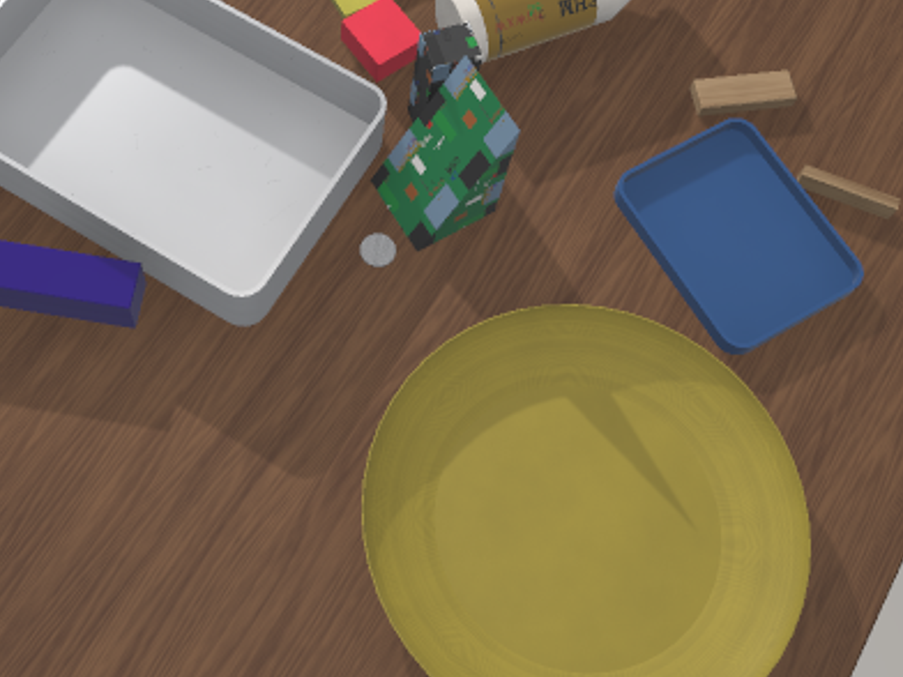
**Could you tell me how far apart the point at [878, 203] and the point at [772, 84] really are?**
About 11.6 cm.

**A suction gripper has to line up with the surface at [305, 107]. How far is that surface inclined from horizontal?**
About 1°.

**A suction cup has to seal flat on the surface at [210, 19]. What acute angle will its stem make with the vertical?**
About 90°.

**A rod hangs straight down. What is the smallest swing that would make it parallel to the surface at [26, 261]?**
About 90°.

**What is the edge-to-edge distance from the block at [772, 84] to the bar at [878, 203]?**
About 5.6 cm.

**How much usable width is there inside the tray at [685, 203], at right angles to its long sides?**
About 11.2 cm.

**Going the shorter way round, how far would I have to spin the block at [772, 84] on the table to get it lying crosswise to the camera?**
About 10°.

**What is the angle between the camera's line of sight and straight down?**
About 22°.

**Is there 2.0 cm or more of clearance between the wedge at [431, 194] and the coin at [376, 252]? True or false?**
False.

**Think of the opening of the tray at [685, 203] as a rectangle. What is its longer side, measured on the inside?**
About 14.4 cm.

